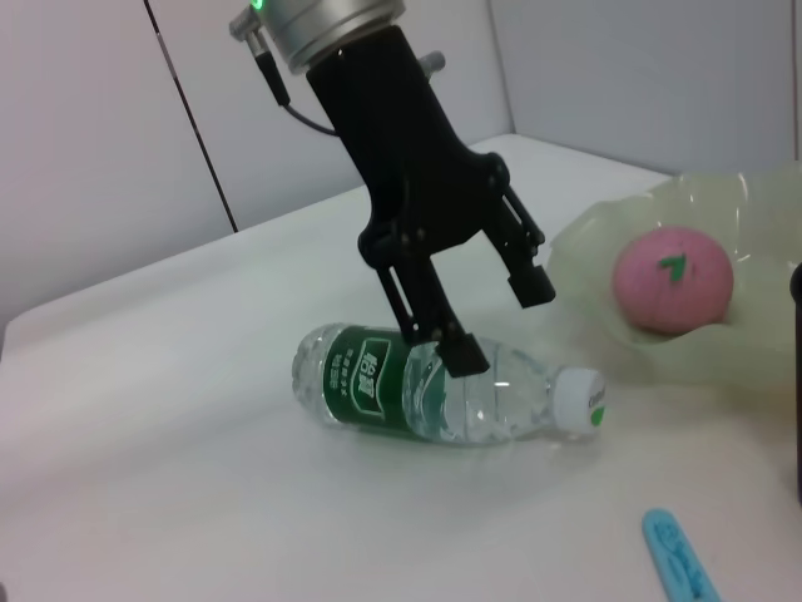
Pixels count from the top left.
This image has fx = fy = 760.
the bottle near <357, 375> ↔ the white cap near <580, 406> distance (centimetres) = 12.1
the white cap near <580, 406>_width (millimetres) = 25
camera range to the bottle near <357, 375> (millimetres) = 414
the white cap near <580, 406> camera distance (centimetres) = 36.5
